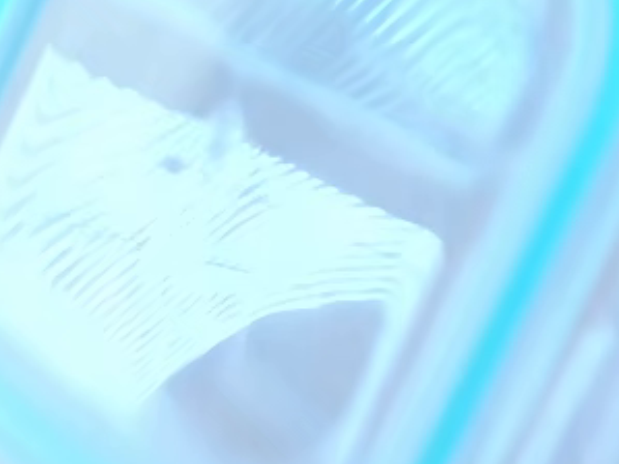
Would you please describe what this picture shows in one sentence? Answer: A blurry, overexposed, blue-tinted close-up shows a bright white area with fine ridges or lines, surrounded by pale, smooth surfaces and cyan bands.
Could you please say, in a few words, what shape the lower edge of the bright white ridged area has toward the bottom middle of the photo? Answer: A curved arch
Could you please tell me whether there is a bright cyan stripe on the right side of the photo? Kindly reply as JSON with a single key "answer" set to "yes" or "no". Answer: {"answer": "yes"}
Is point [584, 378] more remote from the camera than point [177, 114]? Answer: no
Tell me the distance from the viewpoint to point [595, 307]. Answer: about 23.2 centimeters
What's the depth of the point at [268, 179] in this frame? Answer: about 26.6 centimeters
